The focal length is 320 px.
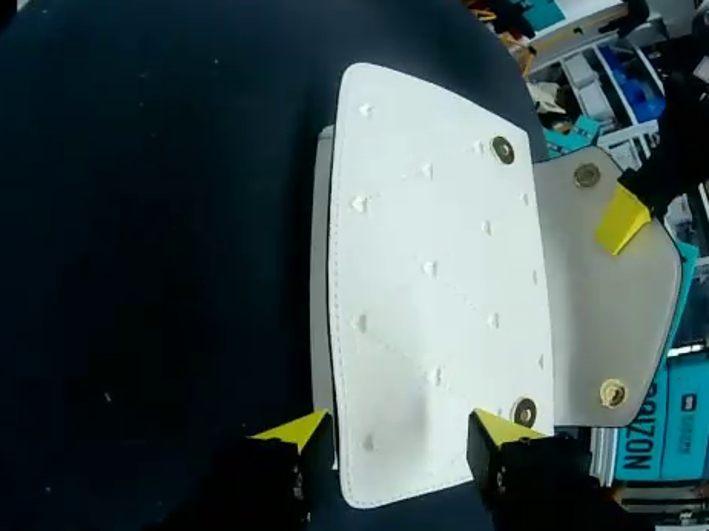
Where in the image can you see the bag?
(430, 270)

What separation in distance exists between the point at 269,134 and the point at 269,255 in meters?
0.072

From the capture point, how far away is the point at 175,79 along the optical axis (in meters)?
0.142

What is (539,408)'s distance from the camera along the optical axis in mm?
149

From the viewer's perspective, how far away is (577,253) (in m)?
0.171

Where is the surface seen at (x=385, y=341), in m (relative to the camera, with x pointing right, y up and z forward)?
(0.012, -0.029, 0.121)

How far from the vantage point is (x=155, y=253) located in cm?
12.7

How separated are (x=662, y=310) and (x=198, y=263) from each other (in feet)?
0.796

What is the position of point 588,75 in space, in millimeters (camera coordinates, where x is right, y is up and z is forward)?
(2190, 1974, 2182)

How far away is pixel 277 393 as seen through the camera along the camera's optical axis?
14.6 centimetres

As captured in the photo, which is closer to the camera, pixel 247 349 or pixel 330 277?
pixel 330 277

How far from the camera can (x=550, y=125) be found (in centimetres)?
207.0

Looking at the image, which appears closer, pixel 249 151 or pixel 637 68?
pixel 249 151

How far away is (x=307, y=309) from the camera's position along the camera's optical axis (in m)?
0.166

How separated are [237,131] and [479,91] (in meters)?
0.336

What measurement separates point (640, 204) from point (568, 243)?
0.193ft

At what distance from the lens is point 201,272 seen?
0.454ft

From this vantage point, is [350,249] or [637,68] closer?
[350,249]
